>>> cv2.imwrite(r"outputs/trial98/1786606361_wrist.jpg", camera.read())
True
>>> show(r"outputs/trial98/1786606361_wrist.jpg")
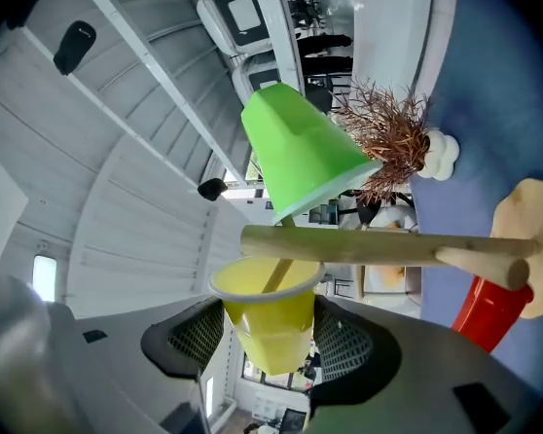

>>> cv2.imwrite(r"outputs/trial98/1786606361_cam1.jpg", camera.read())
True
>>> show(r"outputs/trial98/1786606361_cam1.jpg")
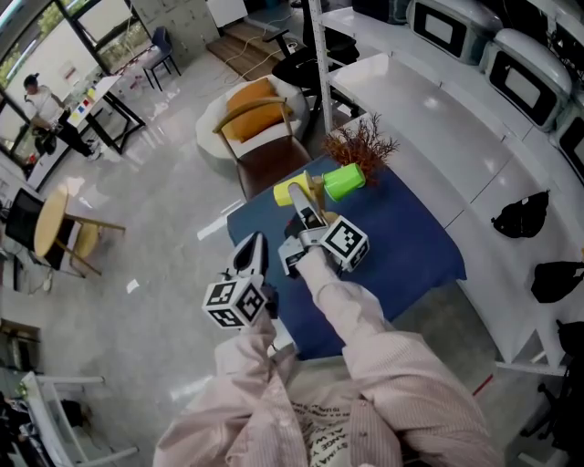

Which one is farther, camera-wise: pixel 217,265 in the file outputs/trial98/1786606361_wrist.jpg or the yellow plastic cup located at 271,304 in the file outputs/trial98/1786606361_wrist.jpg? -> Pixel 217,265 in the file outputs/trial98/1786606361_wrist.jpg
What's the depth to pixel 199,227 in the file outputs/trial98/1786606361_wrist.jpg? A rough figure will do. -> 2.6 m
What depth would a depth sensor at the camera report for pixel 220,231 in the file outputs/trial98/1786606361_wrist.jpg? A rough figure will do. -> 3.2 m
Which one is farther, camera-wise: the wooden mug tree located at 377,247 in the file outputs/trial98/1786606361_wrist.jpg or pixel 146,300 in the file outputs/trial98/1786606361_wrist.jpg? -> Pixel 146,300 in the file outputs/trial98/1786606361_wrist.jpg
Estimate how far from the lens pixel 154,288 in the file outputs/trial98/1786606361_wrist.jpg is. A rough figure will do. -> 1.6 m
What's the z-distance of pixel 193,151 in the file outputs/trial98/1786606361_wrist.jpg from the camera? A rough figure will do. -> 1.1 m
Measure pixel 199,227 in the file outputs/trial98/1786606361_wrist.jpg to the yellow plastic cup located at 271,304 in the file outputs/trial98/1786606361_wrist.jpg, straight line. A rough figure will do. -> 2.8 m
